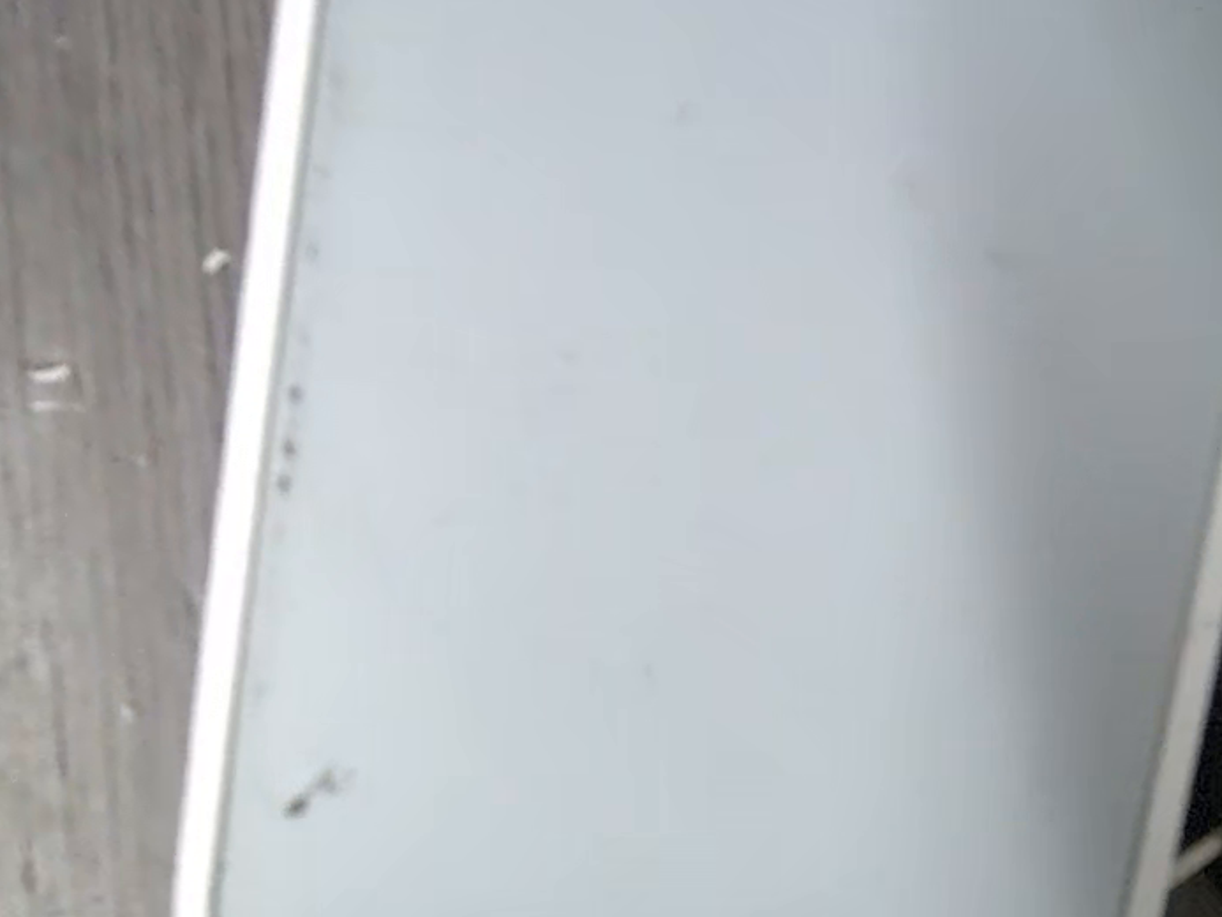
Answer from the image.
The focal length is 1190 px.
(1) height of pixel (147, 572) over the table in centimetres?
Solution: Approx. 0.0cm.
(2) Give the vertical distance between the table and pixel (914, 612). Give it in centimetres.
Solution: Approx. 2.6cm.
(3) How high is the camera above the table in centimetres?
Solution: Approx. 11.2cm.
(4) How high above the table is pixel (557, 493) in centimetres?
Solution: Approx. 2.5cm.
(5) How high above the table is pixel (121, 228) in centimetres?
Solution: Approx. 0.0cm.
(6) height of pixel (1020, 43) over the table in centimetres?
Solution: Approx. 3.4cm.
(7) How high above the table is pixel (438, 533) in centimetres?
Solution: Approx. 2.4cm.
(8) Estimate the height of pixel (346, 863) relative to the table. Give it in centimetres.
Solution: Approx. 2.3cm.
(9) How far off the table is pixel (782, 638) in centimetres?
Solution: Approx. 2.5cm.
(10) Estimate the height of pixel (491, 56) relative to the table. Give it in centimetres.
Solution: Approx. 2.9cm.
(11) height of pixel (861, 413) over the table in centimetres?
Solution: Approx. 2.7cm.
